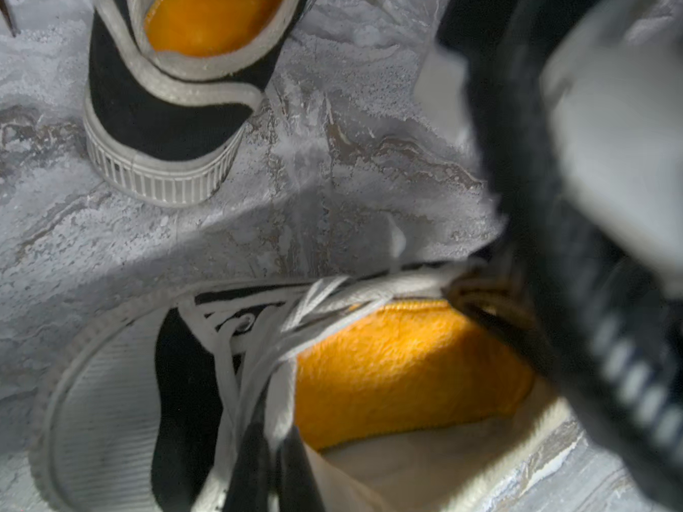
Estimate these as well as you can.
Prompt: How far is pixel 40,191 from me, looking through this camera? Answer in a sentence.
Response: Measured from the camera, pixel 40,191 is 14.9 centimetres away.

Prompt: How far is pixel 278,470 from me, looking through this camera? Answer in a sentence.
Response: Measured from the camera, pixel 278,470 is 7.7 centimetres away.

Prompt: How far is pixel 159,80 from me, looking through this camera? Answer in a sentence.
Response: Measured from the camera, pixel 159,80 is 11.4 centimetres away.

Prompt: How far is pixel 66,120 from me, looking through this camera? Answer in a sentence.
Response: Measured from the camera, pixel 66,120 is 16.0 centimetres away.

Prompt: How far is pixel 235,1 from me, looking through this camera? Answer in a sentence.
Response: Measured from the camera, pixel 235,1 is 16.8 centimetres away.

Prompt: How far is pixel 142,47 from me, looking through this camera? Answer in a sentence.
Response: Measured from the camera, pixel 142,47 is 11.9 centimetres away.

